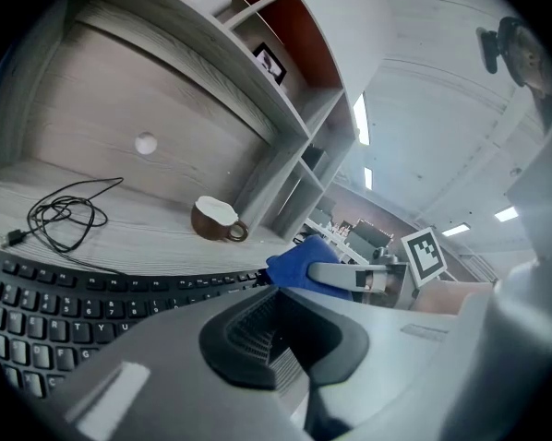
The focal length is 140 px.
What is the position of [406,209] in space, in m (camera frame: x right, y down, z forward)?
(4.427, -0.360, 3.688)

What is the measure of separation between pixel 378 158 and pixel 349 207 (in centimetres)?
249.4

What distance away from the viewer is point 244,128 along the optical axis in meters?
0.34

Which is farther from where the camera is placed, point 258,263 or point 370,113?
point 370,113

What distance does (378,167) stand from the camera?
3037 mm

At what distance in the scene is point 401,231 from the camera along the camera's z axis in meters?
3.91

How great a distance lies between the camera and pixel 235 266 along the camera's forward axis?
0.26 metres

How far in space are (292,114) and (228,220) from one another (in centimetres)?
27.7

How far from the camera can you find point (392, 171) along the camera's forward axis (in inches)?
108.61

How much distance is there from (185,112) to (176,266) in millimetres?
323

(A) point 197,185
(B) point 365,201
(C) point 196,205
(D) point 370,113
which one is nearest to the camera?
(C) point 196,205

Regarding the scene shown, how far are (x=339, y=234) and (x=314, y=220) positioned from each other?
0.63m

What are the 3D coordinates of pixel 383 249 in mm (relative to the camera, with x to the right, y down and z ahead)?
(174, 47, 190)

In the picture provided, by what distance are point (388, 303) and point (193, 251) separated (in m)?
0.31

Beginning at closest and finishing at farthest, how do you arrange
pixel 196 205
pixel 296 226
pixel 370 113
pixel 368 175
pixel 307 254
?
pixel 307 254 → pixel 196 205 → pixel 296 226 → pixel 370 113 → pixel 368 175

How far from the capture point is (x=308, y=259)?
19.5 centimetres

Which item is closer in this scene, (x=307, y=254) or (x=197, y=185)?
(x=307, y=254)

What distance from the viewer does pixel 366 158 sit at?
3.10 m

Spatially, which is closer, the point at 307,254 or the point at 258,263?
the point at 307,254

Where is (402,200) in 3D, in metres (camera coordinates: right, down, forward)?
(3.967, -0.622, 3.440)

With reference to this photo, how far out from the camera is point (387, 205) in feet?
13.56

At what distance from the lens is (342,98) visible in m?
0.34

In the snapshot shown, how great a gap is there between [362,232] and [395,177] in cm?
219.6
